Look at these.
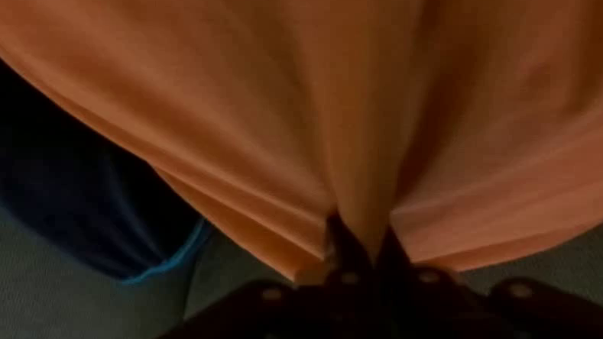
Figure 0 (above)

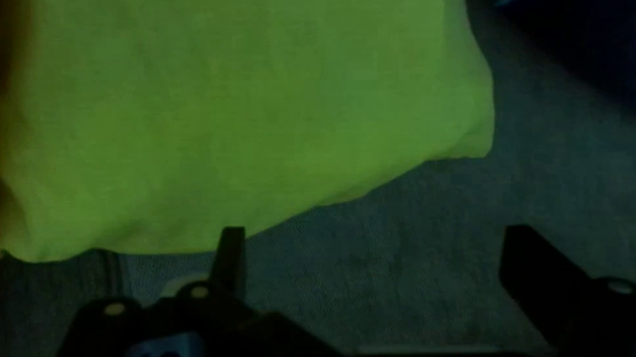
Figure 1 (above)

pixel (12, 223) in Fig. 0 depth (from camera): 0.46 metres
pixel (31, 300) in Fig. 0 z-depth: 0.48 metres
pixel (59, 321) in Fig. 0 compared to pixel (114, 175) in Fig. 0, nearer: pixel (114, 175) in Fig. 0
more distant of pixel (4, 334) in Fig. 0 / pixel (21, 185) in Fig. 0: pixel (4, 334) in Fig. 0
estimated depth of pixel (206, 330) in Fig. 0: 0.10 metres
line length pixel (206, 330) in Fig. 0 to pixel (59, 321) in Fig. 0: 0.46 metres
